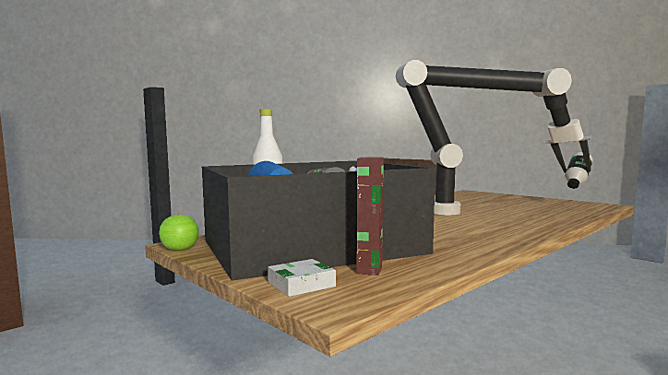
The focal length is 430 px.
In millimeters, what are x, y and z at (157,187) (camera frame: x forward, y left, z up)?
(2743, 1143, -2)

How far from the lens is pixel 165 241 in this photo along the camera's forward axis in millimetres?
858

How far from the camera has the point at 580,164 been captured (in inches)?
52.53

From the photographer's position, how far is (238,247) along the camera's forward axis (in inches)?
27.54

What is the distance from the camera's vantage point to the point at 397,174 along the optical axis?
81.2 centimetres

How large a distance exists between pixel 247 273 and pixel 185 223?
23.2 cm

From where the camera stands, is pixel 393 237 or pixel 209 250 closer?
pixel 393 237

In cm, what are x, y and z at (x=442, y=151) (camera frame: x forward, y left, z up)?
(124.6, -30.5, 10.0)

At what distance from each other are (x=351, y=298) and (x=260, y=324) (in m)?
1.760

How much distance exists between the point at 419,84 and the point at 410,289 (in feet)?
2.376

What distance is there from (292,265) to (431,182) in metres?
0.325

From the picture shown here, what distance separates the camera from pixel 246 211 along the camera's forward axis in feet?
2.294

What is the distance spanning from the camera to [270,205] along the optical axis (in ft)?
2.347

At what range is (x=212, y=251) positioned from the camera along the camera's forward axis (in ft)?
2.872

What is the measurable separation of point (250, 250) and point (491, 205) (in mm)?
1002

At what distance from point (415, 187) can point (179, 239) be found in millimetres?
477

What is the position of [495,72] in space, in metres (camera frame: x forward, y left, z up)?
(1.202, -0.433, 0.310)

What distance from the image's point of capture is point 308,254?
2.472 ft

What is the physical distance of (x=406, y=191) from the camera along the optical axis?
32.44 inches
